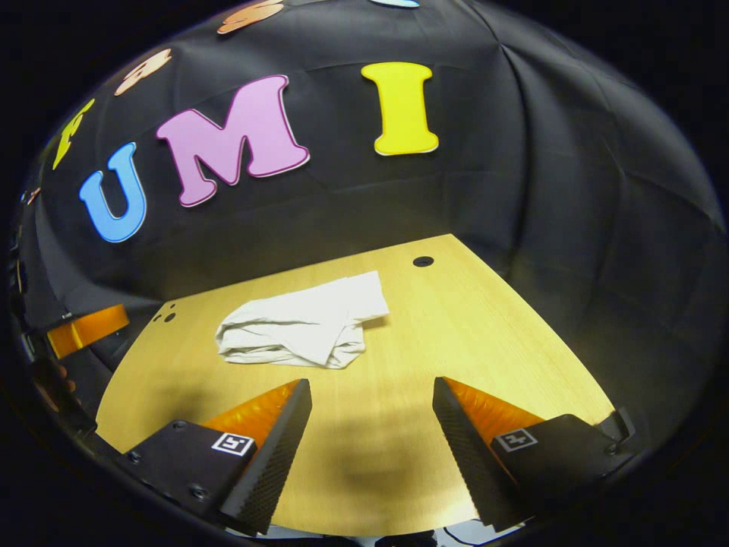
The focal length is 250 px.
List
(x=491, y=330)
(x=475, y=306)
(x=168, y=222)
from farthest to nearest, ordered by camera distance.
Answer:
(x=168, y=222), (x=475, y=306), (x=491, y=330)

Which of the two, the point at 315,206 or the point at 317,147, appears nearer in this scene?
the point at 317,147

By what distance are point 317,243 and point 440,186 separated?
15.11 inches

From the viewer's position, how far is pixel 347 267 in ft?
2.19

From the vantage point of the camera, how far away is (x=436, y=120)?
462mm

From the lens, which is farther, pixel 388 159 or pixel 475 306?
pixel 388 159

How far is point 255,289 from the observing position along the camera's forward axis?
26.71 inches

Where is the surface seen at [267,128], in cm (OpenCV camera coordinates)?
(-21.6, -37.1, 42.5)

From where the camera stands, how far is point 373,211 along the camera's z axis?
62.5 centimetres

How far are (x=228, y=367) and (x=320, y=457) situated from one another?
0.30 metres

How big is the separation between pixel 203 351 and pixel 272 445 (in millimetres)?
555

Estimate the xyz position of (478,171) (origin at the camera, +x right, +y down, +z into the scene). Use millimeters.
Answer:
(308, -317, 558)

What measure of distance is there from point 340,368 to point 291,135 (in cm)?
54.8

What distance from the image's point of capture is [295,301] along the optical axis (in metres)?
0.50

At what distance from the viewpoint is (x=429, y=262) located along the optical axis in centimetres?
59.3

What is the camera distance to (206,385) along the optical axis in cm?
37.4

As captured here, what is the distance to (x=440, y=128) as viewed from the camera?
475 millimetres

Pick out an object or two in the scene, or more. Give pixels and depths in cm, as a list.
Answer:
- table (408, 318): 43.9 cm
